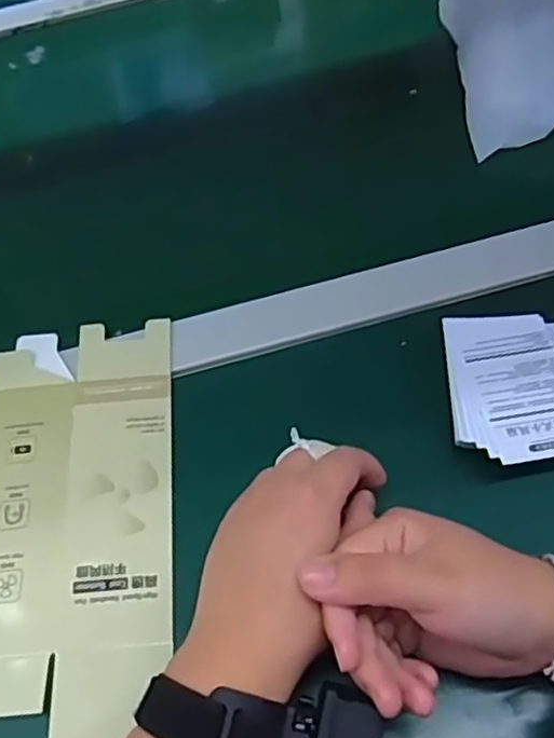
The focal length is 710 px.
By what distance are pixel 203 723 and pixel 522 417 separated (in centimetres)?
22.9

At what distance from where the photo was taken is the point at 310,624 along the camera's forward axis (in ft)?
0.974

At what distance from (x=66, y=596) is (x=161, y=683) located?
10.4 centimetres

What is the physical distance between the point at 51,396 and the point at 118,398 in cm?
4.3

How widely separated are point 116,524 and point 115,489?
0.87 inches

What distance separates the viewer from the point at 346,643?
0.287 m

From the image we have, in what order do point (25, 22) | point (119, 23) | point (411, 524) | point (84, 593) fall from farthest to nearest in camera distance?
point (119, 23) → point (25, 22) → point (84, 593) → point (411, 524)

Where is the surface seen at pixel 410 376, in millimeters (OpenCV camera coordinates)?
(80, 5, 429)

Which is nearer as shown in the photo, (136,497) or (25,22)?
(136,497)

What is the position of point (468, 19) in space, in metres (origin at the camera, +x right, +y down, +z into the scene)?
(0.148, -0.271, 0.570)

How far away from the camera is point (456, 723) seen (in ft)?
1.075

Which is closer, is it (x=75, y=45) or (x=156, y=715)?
(x=156, y=715)

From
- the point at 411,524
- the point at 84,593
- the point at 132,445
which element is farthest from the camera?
the point at 132,445

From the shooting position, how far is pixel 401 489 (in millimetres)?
408

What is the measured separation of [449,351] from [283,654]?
0.687ft

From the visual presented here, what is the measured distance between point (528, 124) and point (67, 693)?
0.475 meters

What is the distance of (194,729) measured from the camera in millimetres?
269

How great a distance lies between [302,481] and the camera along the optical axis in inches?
12.83

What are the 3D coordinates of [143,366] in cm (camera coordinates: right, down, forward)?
(-8.5, -0.1, 45.3)

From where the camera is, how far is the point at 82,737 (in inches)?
13.09

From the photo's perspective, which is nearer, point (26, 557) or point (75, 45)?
point (26, 557)

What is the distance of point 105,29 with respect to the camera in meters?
1.036

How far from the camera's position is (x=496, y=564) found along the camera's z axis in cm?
29.7
